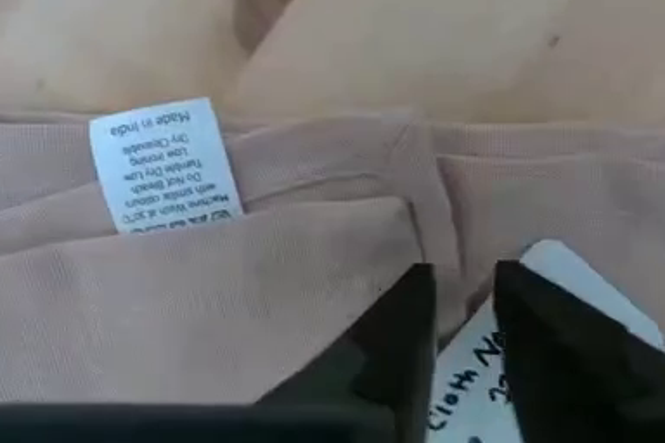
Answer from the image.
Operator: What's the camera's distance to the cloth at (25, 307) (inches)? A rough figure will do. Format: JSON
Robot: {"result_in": 4}
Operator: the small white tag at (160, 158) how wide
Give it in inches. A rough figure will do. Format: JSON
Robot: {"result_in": 1}
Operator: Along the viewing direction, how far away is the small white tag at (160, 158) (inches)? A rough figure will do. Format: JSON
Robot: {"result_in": 4}
